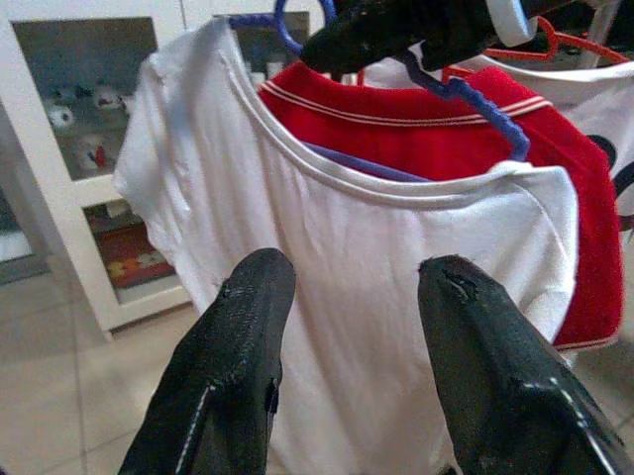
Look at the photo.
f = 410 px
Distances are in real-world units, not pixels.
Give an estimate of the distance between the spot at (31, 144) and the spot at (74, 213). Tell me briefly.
Looks like 168 mm.
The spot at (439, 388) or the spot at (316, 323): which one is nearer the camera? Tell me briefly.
Closer: the spot at (439, 388)
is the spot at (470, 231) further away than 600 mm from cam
nope
